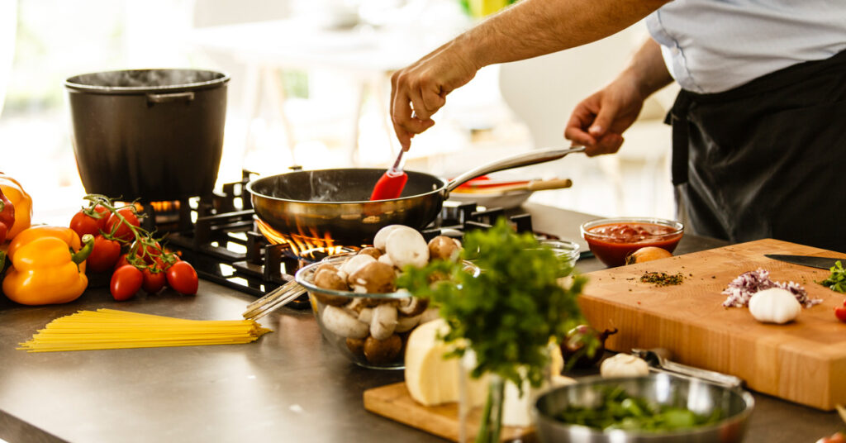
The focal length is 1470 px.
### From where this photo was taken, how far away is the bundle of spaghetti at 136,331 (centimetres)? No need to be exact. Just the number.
165

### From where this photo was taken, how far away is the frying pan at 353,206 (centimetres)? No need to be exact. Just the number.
175

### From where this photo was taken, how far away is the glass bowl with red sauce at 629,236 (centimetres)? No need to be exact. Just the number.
188

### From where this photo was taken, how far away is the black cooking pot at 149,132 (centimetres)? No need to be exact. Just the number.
203

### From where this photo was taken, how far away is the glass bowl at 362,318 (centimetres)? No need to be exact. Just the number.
148

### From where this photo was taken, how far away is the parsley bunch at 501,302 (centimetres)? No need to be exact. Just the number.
120

